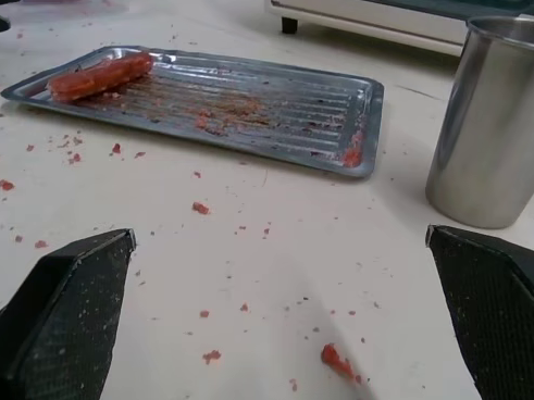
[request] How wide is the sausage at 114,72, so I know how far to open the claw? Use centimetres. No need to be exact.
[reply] 2
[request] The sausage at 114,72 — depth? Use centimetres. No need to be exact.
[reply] 31
